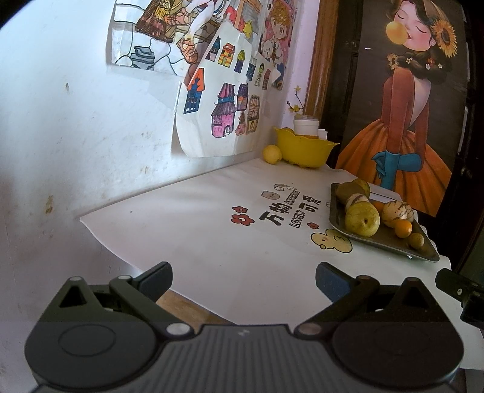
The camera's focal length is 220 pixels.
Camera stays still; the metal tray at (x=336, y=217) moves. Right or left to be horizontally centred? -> left
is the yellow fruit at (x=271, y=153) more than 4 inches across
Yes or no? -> No.
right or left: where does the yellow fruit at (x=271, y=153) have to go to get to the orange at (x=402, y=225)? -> right
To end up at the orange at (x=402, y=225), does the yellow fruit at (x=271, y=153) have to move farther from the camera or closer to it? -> closer
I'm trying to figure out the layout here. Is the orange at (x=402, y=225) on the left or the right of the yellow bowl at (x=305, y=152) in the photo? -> right
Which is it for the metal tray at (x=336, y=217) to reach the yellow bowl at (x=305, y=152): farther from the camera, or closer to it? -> farther
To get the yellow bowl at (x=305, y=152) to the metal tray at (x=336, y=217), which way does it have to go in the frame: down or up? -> down
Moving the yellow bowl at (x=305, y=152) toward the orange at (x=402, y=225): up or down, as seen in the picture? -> down
